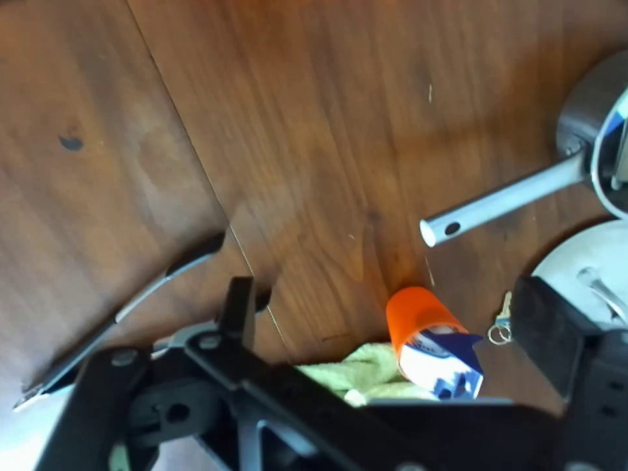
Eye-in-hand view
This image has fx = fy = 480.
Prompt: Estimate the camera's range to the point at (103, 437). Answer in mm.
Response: 83 millimetres.

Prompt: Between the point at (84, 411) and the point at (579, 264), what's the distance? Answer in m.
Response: 0.575 metres.

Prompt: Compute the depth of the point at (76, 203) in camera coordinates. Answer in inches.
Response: 17.4 inches.

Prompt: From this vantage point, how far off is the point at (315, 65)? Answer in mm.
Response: 416 millimetres.

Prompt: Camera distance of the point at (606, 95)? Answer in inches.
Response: 16.2 inches.

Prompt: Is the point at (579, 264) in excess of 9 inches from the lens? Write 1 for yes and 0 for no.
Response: 1

